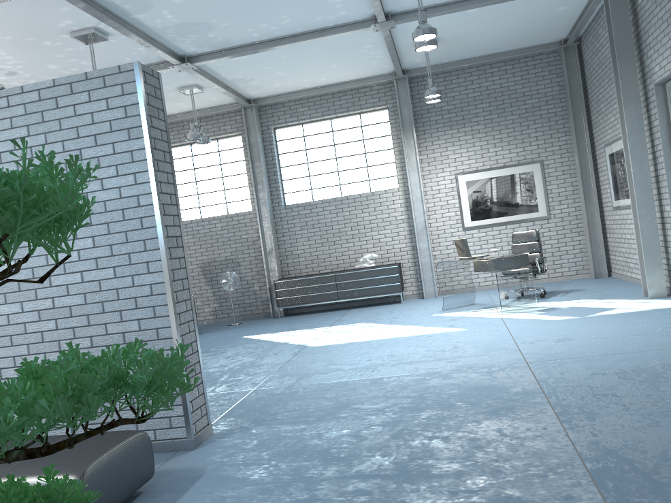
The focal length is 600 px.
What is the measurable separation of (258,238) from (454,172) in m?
3.79

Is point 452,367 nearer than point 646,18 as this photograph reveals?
Yes

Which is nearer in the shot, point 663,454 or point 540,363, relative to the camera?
point 663,454

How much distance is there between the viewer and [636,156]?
23.5 feet

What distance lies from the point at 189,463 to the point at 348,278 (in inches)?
278

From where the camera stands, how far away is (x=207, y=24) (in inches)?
286

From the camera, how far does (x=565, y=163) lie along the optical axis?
1027cm

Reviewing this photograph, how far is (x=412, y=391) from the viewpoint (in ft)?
14.8

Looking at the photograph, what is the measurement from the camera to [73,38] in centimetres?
697

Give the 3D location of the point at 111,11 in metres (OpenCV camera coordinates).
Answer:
(-2.41, -2.58, 6.52)

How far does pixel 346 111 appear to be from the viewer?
10.9 metres

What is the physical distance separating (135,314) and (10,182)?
3536mm

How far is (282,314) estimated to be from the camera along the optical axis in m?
11.0

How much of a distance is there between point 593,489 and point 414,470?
0.85 m

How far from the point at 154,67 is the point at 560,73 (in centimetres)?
661

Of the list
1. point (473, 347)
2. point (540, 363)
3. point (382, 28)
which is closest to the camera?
point (540, 363)

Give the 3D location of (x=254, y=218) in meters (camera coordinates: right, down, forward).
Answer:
(-1.51, -0.61, 11.35)

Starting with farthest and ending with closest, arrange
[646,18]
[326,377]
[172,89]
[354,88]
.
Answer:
[354,88] → [172,89] → [646,18] → [326,377]

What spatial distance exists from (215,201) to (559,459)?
964 cm

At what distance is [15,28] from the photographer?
6640 millimetres

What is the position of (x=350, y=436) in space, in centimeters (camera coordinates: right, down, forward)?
(9, 113, 368)

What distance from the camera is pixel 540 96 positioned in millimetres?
10310

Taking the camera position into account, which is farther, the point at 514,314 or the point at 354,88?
the point at 354,88
